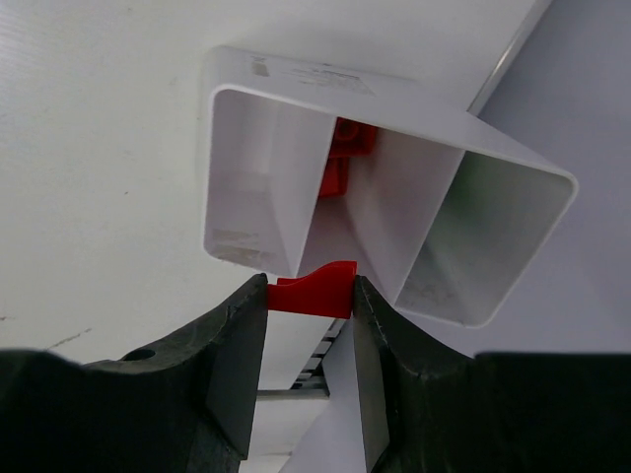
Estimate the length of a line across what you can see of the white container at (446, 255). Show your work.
True span: about 16.2 cm
Opposite edges: (202, 137), (546, 236)
Span in the image = sqrt((546 - 202)^2 + (236 - 137)^2) = 358 px
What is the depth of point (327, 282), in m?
0.144
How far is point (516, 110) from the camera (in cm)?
29.2
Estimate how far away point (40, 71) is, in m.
0.194
